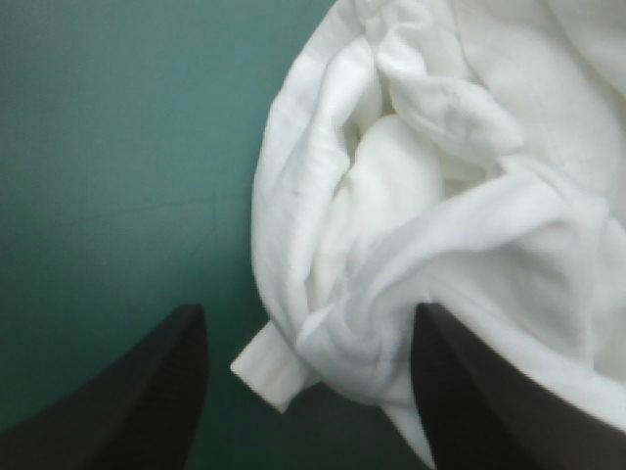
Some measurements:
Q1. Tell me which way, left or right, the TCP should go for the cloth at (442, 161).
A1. right

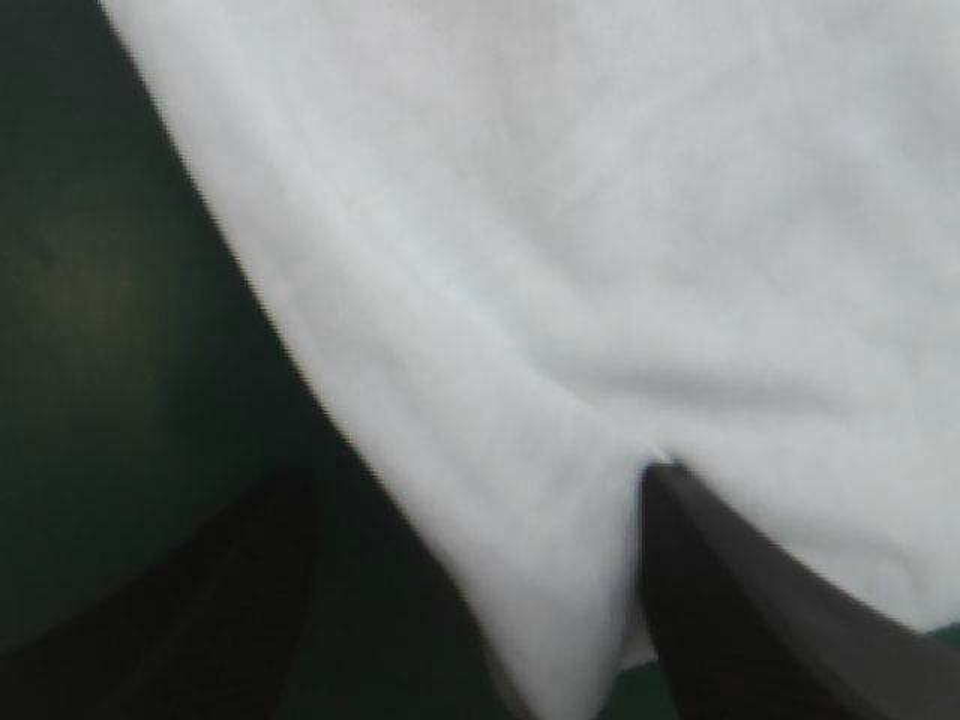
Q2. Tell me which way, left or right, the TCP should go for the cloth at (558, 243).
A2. right

